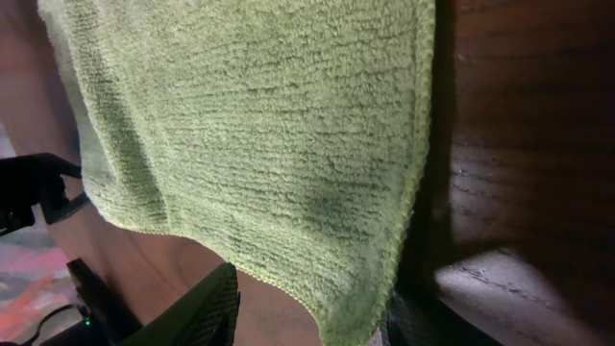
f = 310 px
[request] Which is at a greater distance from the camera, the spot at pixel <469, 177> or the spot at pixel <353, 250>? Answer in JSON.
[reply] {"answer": "spot at pixel <353, 250>"}
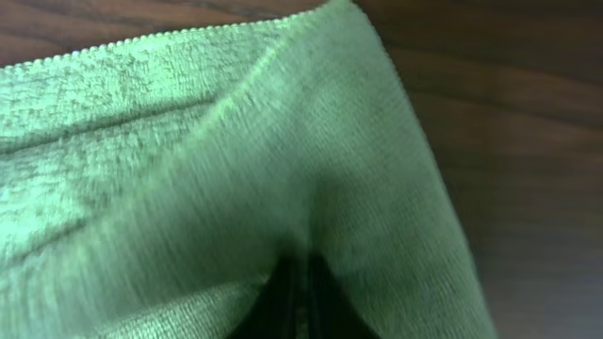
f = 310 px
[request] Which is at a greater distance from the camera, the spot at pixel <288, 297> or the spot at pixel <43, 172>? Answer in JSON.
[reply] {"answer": "spot at pixel <43, 172>"}
